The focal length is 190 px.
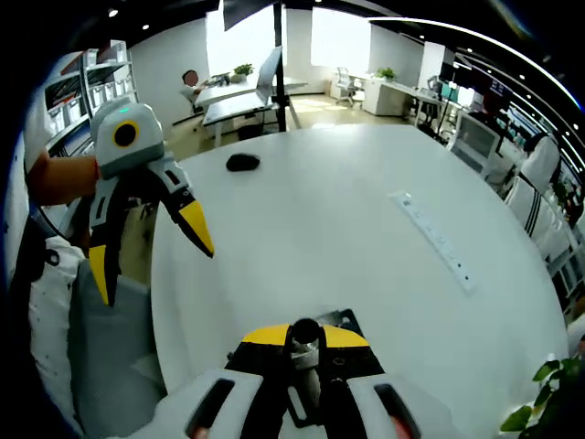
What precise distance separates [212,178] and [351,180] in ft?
1.234

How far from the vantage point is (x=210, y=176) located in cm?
48.9

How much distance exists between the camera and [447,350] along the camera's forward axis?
0.219 metres

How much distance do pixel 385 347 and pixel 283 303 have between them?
175 mm

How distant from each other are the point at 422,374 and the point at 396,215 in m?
0.336

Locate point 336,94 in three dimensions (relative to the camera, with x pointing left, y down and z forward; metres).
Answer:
(-0.817, -3.185, 3.537)

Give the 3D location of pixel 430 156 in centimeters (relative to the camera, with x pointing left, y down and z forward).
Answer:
(-52.4, -31.3, 61.0)

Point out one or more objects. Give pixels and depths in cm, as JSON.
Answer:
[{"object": "held stopper", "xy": [305, 330], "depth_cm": 10.4}]

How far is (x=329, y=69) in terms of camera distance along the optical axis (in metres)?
3.378

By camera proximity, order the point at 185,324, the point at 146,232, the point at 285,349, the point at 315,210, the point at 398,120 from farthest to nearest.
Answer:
the point at 398,120 > the point at 146,232 > the point at 315,210 > the point at 185,324 > the point at 285,349

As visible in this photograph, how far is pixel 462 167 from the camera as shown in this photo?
1.954ft

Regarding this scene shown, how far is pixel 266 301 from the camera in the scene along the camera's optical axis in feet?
0.950

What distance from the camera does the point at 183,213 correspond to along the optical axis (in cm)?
16.2

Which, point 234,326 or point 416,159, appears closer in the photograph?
point 234,326

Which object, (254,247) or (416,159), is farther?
(416,159)

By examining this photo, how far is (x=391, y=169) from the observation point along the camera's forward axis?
0.522 m

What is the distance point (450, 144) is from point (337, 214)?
196.4cm

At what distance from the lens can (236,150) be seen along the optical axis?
58.0 cm
